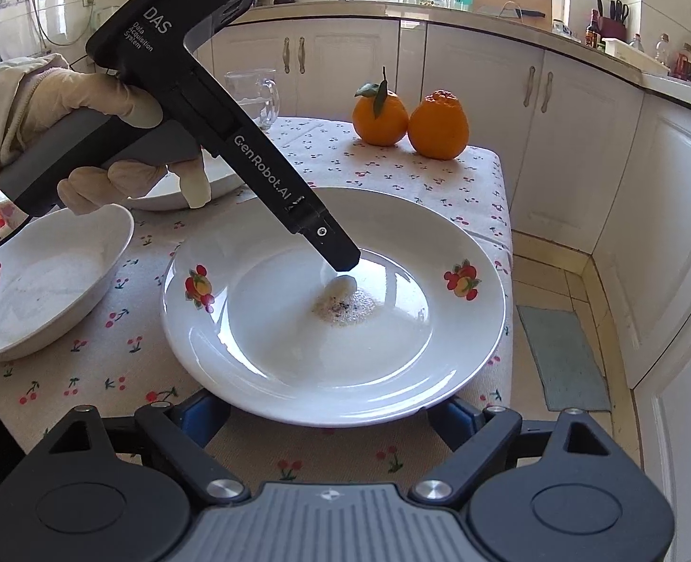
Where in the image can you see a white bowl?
(33,287)

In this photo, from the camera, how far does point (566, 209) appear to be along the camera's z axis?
1.086m

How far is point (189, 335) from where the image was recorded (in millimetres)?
137

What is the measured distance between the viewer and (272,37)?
1061mm

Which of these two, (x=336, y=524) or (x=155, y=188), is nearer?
(x=336, y=524)

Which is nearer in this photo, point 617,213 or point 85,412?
point 85,412

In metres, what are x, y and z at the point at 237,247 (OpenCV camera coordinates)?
(-0.062, -0.020, 0.199)

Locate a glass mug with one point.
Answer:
(252, 97)

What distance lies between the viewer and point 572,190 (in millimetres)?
1036

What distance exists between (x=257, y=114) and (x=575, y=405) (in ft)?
3.218

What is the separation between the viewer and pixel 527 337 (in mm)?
942

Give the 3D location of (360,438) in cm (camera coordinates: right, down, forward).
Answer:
(0.7, 6.9, 14.5)

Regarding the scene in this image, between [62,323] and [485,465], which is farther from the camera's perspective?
[62,323]

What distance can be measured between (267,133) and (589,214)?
3.771ft

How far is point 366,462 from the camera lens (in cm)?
13.6

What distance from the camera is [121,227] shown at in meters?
0.226

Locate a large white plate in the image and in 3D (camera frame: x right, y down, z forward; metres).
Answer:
(390, 359), at (0.021, 0.036, 0.159)

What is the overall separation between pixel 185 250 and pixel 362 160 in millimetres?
294

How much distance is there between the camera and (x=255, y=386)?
13.7 cm

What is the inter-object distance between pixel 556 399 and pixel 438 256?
826 mm
